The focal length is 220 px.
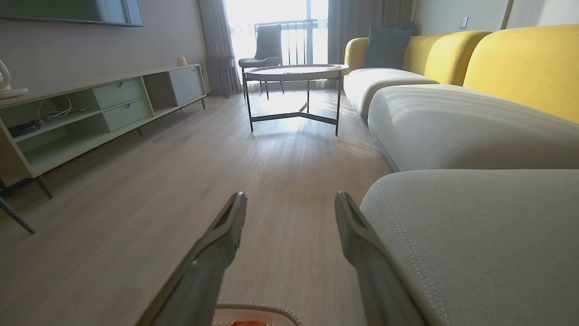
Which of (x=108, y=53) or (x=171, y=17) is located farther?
(x=171, y=17)

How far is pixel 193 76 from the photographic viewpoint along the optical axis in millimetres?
2154

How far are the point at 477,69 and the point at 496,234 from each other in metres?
1.253

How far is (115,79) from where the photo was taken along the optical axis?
1348mm

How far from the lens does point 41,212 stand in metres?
0.971

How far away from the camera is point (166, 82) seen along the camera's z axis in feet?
6.014

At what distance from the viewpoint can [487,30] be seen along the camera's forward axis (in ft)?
4.643

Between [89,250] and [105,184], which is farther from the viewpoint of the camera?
[105,184]

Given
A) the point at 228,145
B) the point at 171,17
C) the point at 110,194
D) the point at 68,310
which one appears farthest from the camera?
the point at 171,17

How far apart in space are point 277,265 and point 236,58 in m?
3.200

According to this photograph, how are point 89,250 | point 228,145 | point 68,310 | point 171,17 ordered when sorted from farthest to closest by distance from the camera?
point 171,17, point 228,145, point 89,250, point 68,310

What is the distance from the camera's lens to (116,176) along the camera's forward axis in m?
1.226

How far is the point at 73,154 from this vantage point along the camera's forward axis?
113.9 centimetres

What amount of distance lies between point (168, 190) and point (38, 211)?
1.938 ft

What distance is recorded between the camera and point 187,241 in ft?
2.548

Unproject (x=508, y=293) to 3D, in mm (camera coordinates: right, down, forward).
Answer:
(251, 151, 241)

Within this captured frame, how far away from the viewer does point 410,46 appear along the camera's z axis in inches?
80.59

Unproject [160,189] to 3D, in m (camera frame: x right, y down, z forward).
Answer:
(-0.624, 0.138, 1.075)

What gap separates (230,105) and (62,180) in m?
1.636

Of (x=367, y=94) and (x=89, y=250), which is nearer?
(x=89, y=250)

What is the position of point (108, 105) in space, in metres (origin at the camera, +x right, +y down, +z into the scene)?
(-1.102, -0.340, 1.336)

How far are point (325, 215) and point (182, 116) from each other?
6.474 ft

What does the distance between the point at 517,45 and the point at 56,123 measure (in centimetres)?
221.6
